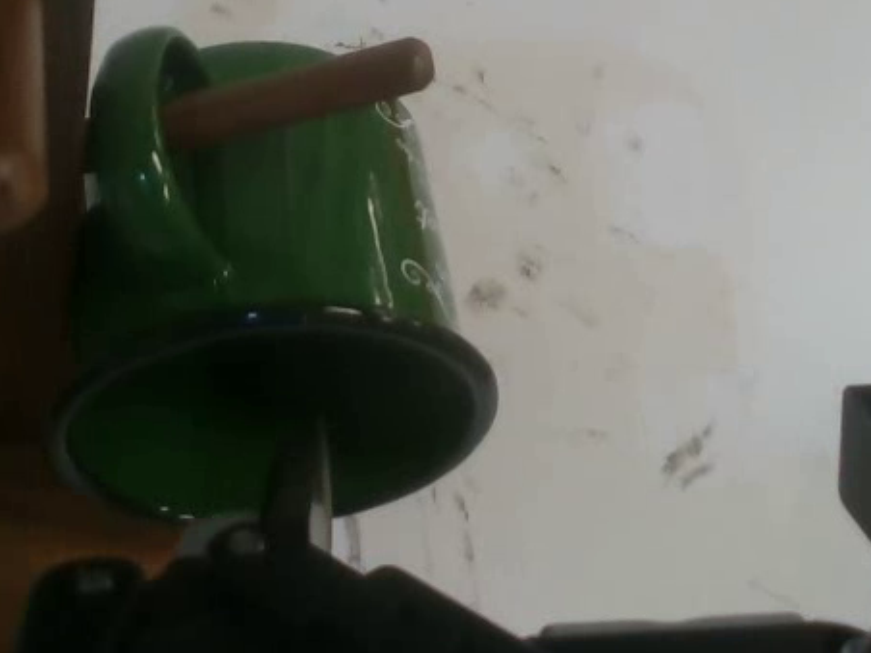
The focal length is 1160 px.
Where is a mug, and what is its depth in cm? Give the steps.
Location: (263, 284)
Edge pixels: (80, 263), (454, 306)
Size in the image = √((454 − 80)² + (306 − 263)²) = 376 px
Physical size ≈ 7.3 cm
Depth = focal length × physical size ÷ size in the image = 1160 × 7.3 ÷ 376 = 22.5 cm
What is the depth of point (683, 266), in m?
0.403
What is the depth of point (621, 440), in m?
0.363
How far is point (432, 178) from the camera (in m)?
0.394
